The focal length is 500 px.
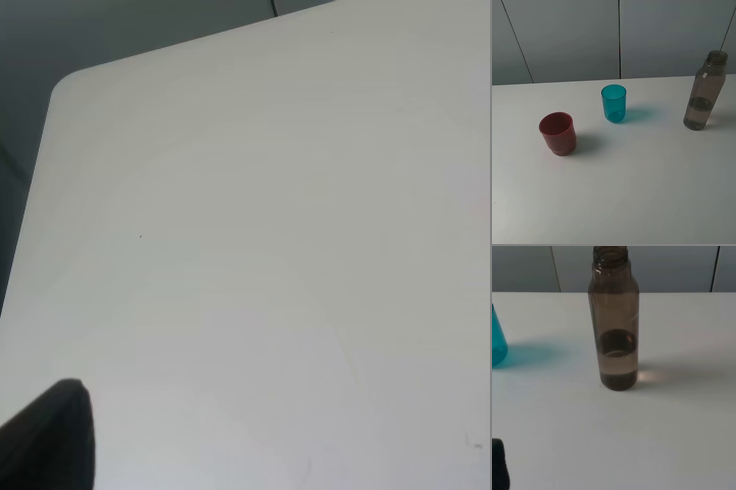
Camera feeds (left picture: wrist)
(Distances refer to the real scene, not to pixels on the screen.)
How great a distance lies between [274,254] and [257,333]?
72 millimetres

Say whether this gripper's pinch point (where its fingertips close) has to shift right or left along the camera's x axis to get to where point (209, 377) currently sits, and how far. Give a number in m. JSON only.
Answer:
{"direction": "left", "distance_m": 0.037}

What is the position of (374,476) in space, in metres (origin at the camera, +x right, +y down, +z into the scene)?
(0.081, 0.143, 0.319)

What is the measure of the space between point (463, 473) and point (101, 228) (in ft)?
1.221

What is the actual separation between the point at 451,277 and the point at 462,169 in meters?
0.106

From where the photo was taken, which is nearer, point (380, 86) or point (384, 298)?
point (384, 298)

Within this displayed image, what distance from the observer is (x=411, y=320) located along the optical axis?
1.191ft

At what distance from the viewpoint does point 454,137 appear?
1.456ft

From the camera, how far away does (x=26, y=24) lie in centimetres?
79.2

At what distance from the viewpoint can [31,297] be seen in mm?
482

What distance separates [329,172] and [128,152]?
0.234m

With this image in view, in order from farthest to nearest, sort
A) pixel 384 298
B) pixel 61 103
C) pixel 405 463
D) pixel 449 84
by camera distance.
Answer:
pixel 61 103, pixel 449 84, pixel 384 298, pixel 405 463

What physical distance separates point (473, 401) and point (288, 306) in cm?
14.3

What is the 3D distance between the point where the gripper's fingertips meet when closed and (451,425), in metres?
0.251

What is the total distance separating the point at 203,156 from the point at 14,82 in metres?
0.533

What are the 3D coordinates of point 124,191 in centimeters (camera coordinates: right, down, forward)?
(-12.4, -5.6, 52.7)

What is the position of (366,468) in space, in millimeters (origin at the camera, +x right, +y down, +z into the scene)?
(76, 140, 323)

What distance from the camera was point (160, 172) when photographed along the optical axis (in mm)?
528

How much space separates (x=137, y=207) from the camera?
0.508 meters

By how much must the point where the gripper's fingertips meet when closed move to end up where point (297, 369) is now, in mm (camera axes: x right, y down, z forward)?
(28, 56, 250)

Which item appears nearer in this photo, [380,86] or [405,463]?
[405,463]

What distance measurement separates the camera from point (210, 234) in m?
0.461

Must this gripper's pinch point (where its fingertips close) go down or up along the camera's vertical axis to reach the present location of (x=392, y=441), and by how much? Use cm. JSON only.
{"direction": "down", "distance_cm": 9.1}

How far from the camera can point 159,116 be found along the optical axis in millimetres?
585

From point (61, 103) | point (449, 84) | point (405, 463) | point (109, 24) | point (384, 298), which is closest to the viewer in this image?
point (405, 463)

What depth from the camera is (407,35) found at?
0.543 metres

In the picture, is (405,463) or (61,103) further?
(61,103)
